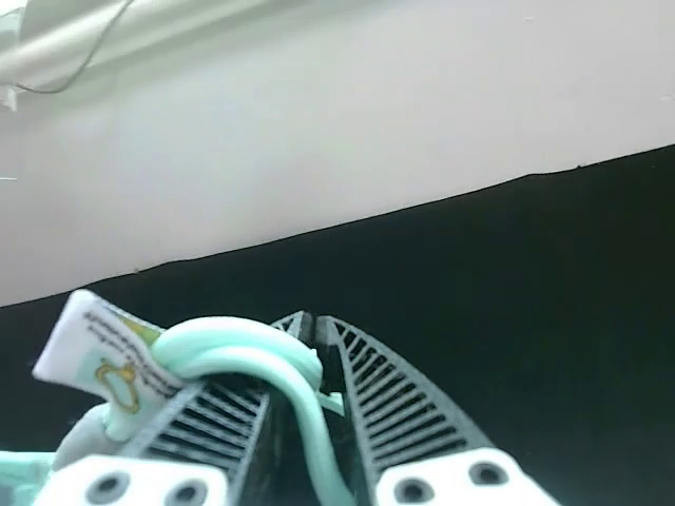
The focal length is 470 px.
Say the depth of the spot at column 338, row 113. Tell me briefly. 41.6 centimeters or so.
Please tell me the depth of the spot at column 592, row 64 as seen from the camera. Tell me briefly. Approximately 38.7 centimeters.
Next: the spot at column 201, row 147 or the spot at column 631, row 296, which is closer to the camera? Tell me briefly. Looks like the spot at column 631, row 296.
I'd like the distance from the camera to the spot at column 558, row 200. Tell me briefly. 44.0 centimeters, roughly.
